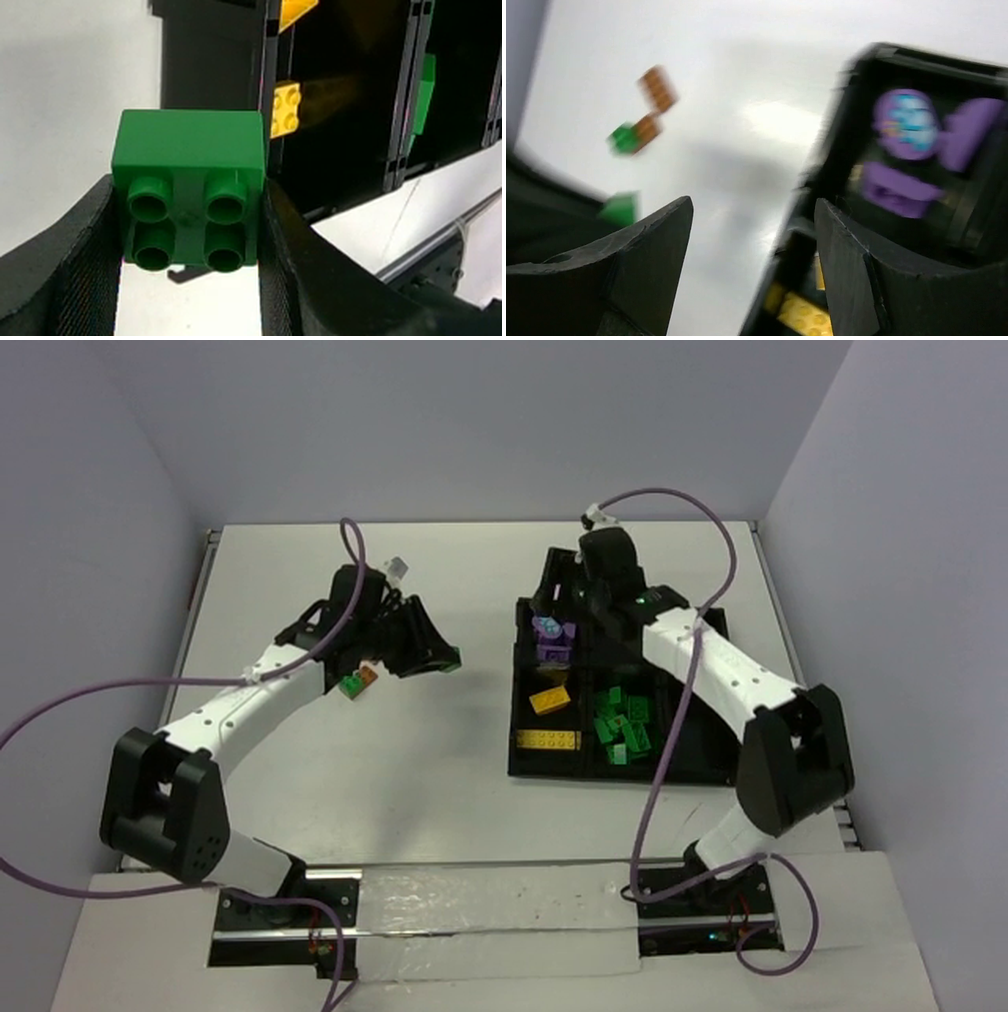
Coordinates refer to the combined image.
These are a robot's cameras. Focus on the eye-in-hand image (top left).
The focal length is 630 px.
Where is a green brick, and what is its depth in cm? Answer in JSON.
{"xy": [188, 190], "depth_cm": 12.8}
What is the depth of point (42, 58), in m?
0.275
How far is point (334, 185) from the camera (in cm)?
38.3
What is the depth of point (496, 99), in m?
0.425
